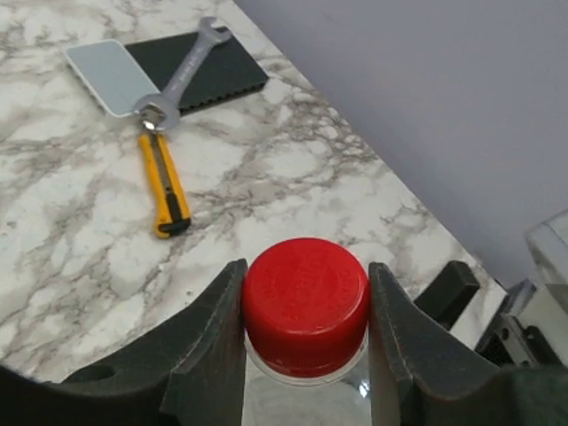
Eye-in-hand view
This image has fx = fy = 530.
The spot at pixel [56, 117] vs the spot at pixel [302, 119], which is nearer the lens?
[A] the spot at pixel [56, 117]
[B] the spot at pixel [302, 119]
[A]
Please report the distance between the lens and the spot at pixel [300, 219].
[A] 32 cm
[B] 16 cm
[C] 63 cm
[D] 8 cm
[C]
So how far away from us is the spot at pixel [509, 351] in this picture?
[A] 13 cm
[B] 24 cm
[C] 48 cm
[B]
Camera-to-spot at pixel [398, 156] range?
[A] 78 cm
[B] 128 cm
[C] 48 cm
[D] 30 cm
[A]
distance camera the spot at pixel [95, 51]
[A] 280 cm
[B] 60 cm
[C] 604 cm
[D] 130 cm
[B]
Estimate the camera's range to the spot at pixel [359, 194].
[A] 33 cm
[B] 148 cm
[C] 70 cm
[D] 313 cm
[C]
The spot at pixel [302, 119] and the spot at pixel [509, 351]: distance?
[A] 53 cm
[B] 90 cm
[A]
